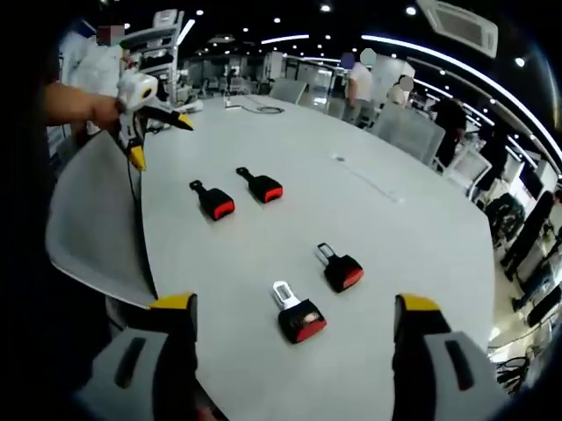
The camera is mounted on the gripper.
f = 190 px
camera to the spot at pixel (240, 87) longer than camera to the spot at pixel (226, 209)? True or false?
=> True.
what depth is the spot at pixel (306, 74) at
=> 415.5 centimeters.
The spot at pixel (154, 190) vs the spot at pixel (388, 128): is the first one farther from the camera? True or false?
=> False.
